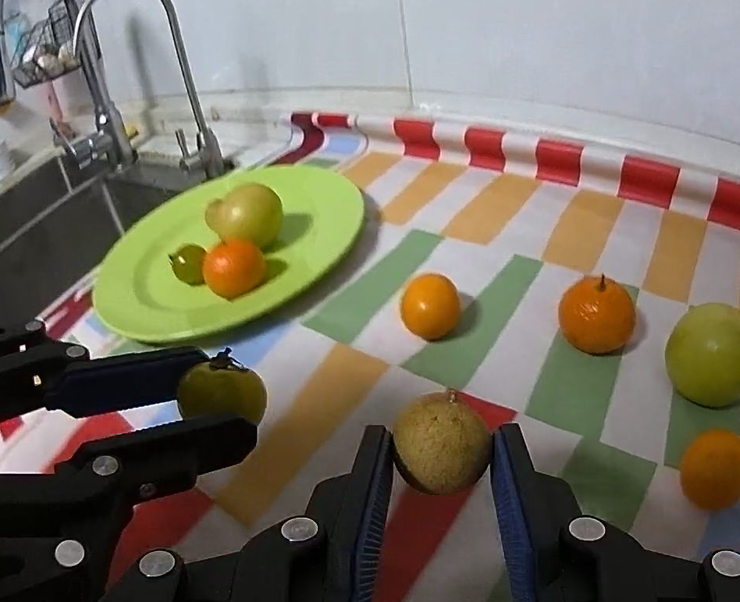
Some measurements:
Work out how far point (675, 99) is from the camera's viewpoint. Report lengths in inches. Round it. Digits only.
11
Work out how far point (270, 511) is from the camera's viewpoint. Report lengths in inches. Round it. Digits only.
8
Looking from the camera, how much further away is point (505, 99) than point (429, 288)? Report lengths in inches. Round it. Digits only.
5
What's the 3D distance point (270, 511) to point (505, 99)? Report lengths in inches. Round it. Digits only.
14
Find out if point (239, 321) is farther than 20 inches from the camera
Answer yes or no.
no
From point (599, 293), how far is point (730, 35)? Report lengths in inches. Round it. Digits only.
9
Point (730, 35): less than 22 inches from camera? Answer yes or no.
yes
